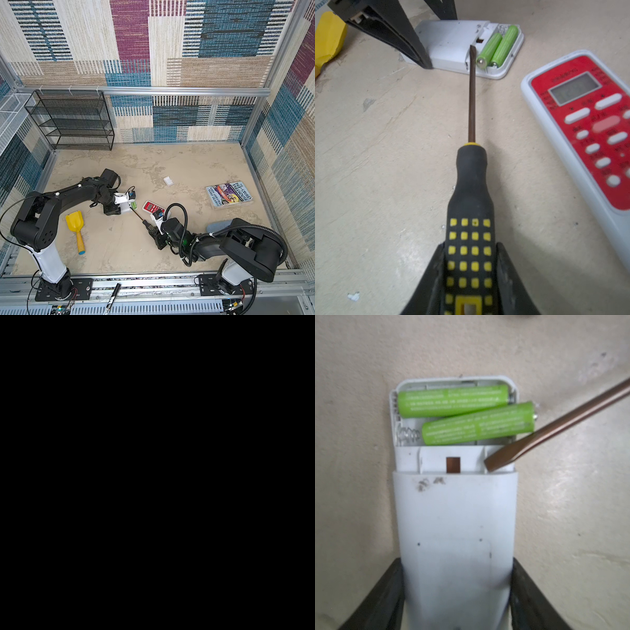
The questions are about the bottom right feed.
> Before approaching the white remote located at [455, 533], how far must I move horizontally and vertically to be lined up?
The move is 0.1 centimetres right and 3.2 centimetres up.
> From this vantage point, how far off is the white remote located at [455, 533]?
Its depth is about 7.4 centimetres.
